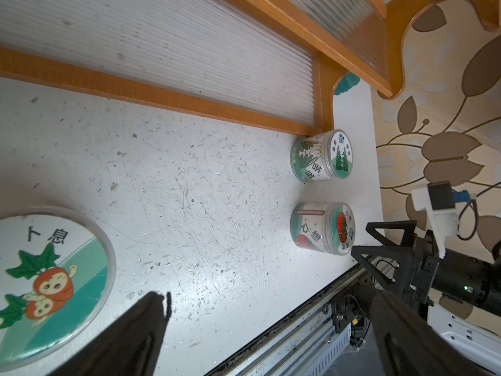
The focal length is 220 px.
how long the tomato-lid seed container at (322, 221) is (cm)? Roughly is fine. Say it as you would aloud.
Eleven centimetres
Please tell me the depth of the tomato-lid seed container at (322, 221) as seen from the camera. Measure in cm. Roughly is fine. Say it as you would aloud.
Thirty-five centimetres
